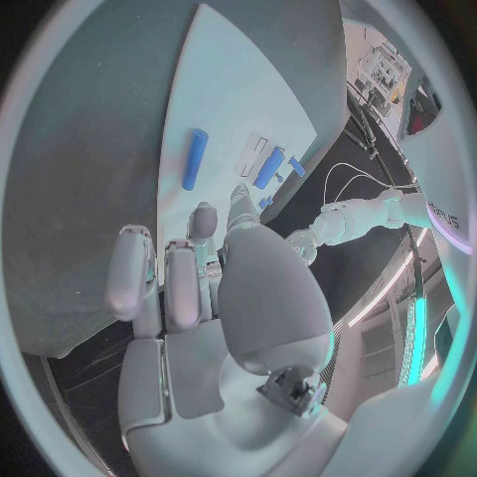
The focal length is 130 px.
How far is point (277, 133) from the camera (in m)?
0.183
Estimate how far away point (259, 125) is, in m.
0.147
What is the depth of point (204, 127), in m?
0.104
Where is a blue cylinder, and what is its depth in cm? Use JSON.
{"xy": [199, 139], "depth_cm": 9.5}
